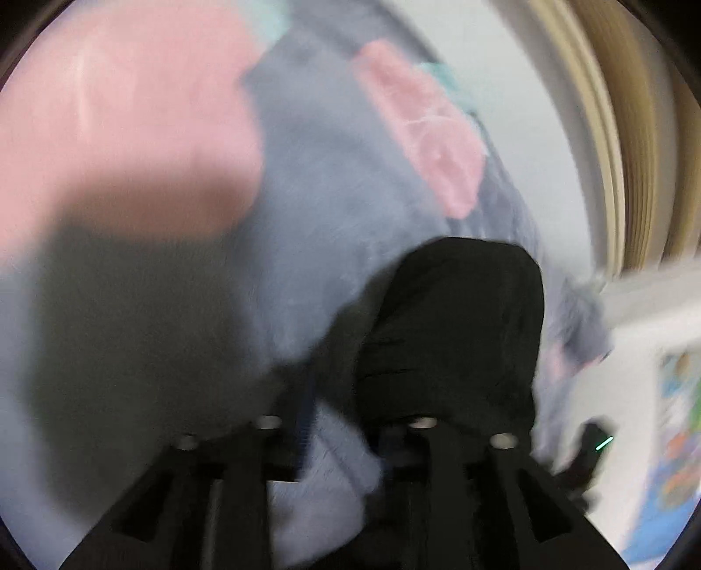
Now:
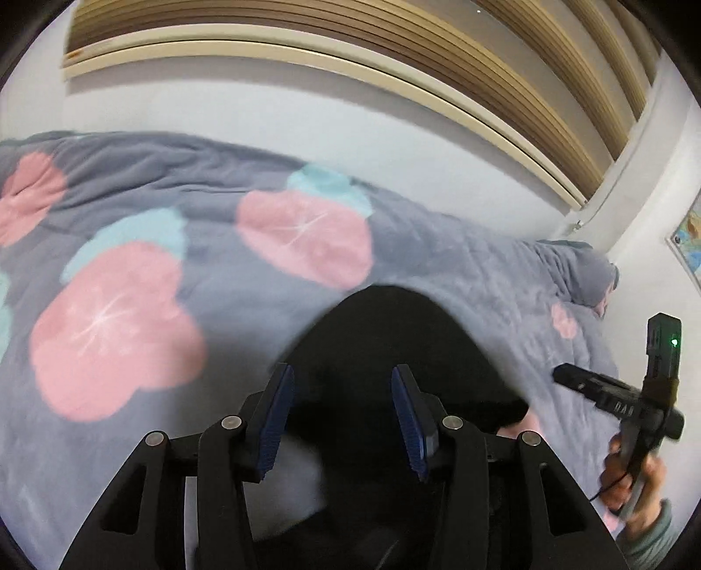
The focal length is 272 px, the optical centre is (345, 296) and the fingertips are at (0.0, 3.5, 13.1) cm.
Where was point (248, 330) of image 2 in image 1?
[350, 195]
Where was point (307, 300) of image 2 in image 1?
[424, 202]
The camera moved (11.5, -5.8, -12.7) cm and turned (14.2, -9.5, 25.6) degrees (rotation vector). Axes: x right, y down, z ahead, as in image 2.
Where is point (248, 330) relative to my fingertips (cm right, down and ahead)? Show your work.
In image 1: (350, 195)
Lens distortion: small
Without the rotation = (350, 195) rotated by (-14.2, 9.5, -25.6) degrees = (365, 262)
Parallax in x = 365 - 248 = 117 px
Pixels from centre = 365 - 345 = 20 px
Depth = (focal length * move right - pixels from centre * move ahead) / parallax = (272 * 11.5 - 20 * (-12.7)) / 117 = (3128 - (-254)) / 117 = 3382 / 117 = 28.9 cm
Right of the camera: about -10.9 cm
Down from the camera: about 3.8 cm
From the fingertips = (right, down, depth) - fingertips = (-10.9, 3.8, 28.9) - (0.0, 3.5, 13.1) = (-10.9, 0.3, 15.8) cm
Is that point where the fingertips would close? no
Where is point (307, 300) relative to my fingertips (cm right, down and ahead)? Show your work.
In image 1: (424, 202)
Lens distortion: small
Without the rotation = (424, 202) rotated by (-14.2, 9.5, -25.6) degrees = (433, 234)
Parallax in x = 433 - 307 = 126 px
Pixels from centre = 433 - 345 = 88 px
Depth = (focal length * move right - pixels from centre * move ahead) / parallax = (272 * 11.5 - 88 * (-12.7)) / 126 = (3128 - (-1117.6)) / 126 = 4245.6 / 126 = 33.7 cm
Right of the camera = (x - centre x) * depth / focal length = (307 - 345) * 33.7 / 272 = -4.7 cm
Down from the camera = (y - centre y) * depth / focal length = (300 - 296) * 33.7 / 272 = 0.5 cm
From the fingertips = (right, down, depth) - fingertips = (-4.7, 0.5, 33.7) - (0.0, 3.5, 13.1) = (-4.7, -3.0, 20.6) cm
Is that point where the fingertips would close? no
